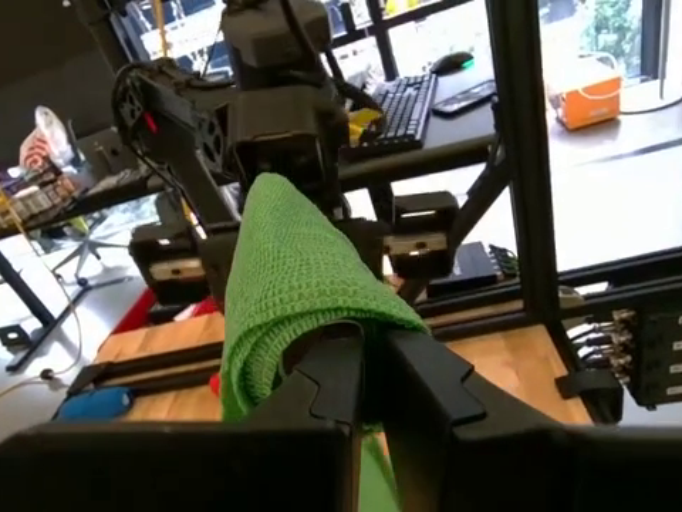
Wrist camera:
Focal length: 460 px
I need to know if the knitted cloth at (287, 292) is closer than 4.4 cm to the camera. No
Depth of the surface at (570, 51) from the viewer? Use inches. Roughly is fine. The distance between the lens and the surface at (570, 51) is 119 in.
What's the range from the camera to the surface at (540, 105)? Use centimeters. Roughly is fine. The surface at (540, 105) has a depth from the camera of 45 cm.
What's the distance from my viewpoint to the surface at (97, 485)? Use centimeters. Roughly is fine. The surface at (97, 485) lies at roughly 3 cm from the camera.
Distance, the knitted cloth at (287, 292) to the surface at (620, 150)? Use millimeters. Going straight from the knitted cloth at (287, 292) to the surface at (620, 150) covers 2842 mm.
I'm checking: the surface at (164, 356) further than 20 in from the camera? Yes
